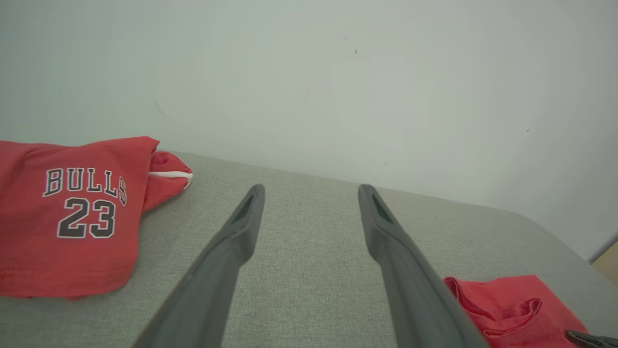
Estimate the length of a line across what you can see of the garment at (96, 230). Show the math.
True span ≈ 12.2 cm
Endpoints: (96, 142), (96, 293)
Span in the image = 293 - 142 = 151 px
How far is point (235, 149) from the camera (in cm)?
57.3
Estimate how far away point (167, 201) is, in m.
0.289
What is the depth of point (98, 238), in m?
0.173
